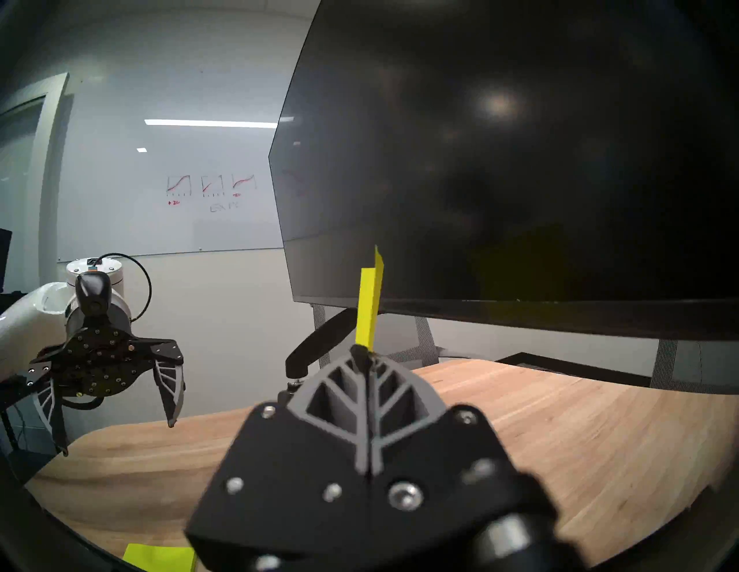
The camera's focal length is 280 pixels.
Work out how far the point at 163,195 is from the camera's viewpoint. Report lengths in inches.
About 61.2 in.
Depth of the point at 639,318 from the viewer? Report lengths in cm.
About 8.6 cm.
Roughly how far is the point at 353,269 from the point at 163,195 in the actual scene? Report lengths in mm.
About 1801 mm.
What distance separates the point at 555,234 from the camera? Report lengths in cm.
About 11.3 cm.
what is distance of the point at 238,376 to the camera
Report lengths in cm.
About 166.4 cm.
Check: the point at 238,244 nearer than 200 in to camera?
Yes.
